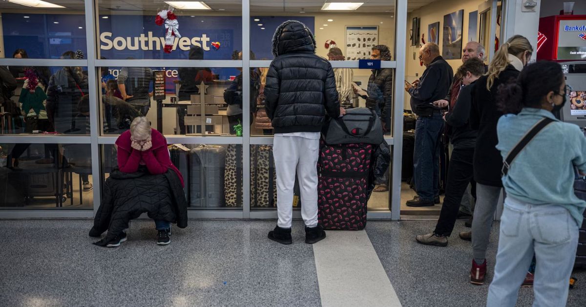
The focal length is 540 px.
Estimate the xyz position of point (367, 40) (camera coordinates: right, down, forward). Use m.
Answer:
(0.67, -1.02, 4.88)

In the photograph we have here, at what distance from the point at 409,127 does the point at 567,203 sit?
4868mm

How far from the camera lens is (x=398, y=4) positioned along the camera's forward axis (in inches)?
190

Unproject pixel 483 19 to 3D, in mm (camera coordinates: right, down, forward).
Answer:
(2209, -1557, 6285)

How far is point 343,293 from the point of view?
341 cm

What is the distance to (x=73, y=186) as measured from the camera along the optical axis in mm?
5164

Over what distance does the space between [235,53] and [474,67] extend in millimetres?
2093

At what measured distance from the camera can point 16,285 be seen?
3.51 metres

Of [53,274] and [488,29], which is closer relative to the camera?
[53,274]

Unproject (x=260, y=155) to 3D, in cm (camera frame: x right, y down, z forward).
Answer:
(-30, 2, 508)

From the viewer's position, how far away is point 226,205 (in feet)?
16.9

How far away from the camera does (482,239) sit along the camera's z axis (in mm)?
3496

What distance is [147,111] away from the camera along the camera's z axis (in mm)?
5031

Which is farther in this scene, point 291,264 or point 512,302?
point 291,264

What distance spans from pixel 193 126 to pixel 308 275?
202 centimetres

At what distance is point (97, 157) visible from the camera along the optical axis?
501cm

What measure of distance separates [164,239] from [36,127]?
72.1 inches

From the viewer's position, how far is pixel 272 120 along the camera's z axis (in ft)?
14.2

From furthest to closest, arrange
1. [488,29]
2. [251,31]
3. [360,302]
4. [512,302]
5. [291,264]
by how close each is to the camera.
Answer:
[488,29]
[251,31]
[291,264]
[360,302]
[512,302]

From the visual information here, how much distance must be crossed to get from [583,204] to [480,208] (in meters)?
1.13

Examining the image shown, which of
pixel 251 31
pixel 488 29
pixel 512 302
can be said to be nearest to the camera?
pixel 512 302

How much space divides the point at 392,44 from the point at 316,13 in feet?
2.45

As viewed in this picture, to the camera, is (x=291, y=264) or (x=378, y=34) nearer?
(x=291, y=264)
